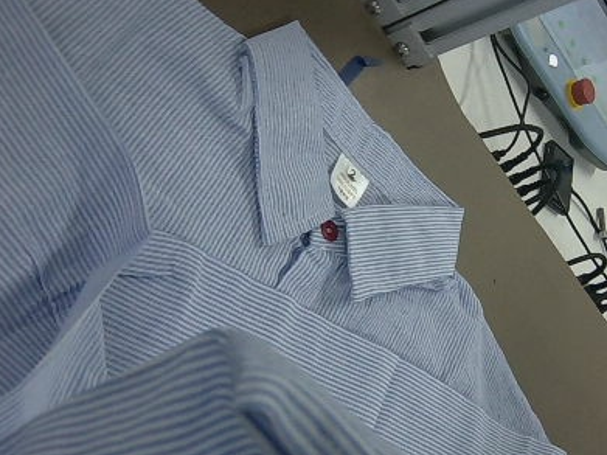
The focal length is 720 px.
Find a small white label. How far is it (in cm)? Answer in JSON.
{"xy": [348, 177], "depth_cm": 42.2}
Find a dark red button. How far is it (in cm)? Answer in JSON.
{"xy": [328, 230], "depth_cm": 40.1}
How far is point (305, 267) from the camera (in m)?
0.381
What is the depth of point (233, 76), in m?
0.367
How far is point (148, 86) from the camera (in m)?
0.333
